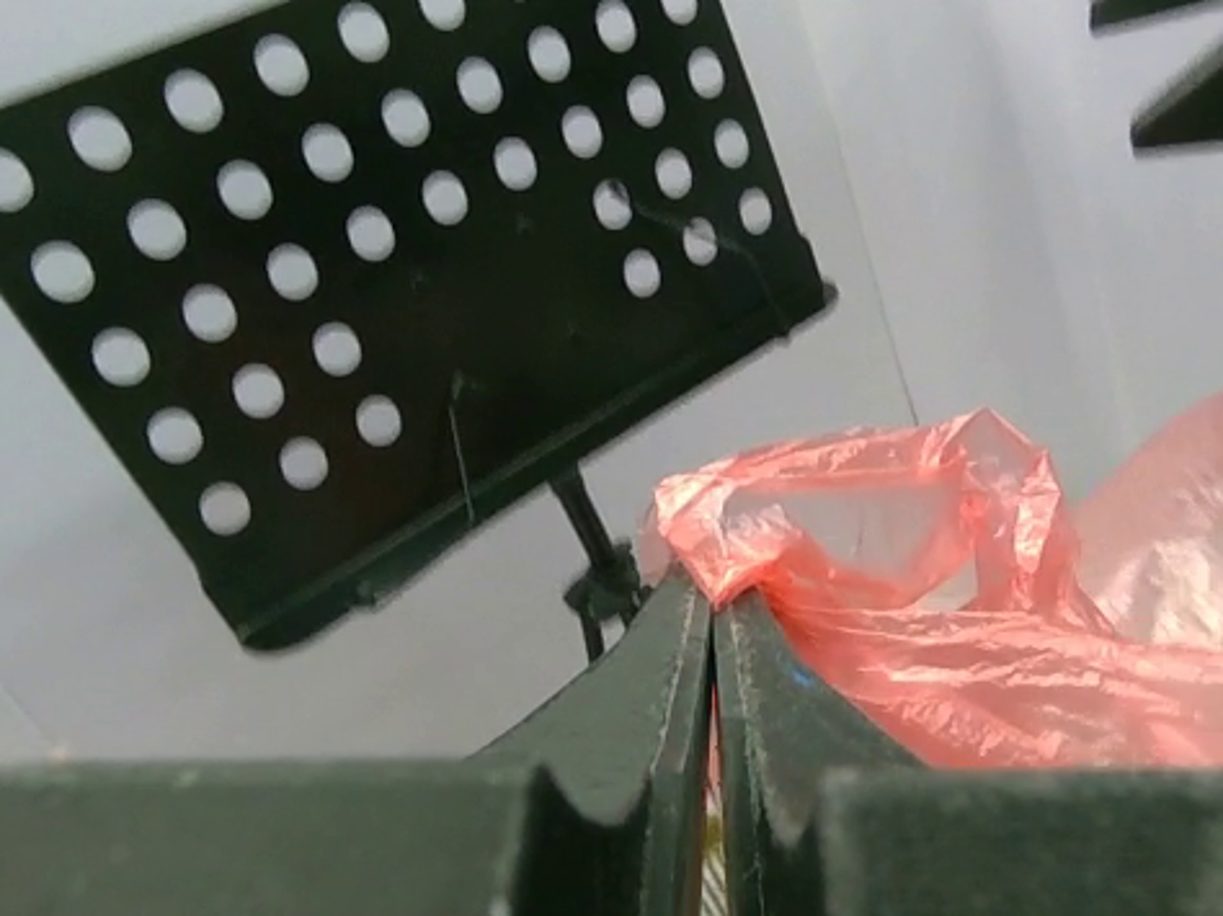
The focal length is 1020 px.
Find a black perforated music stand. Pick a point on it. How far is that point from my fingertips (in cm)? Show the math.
Where the fingertips would meet: pixel (713, 588), depth ≈ 14.9 cm
Black perforated music stand: pixel (367, 251), depth ≈ 50.9 cm
Ahead = object depth - fingertip depth = 50.9 - 14.9 = 36.0 cm
Right of the fingertips ≈ -17.8 cm
Down from the fingertips ≈ -12.6 cm
Distance = √(ahead² + right² + down²) = √(36.0² + (-17.8)² + (-12.6)²) = 42.1 cm
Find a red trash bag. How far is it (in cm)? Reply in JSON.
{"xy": [1061, 661], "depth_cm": 14.8}
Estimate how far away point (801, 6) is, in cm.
90.8
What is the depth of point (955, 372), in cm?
102.9
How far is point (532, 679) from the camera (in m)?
0.826
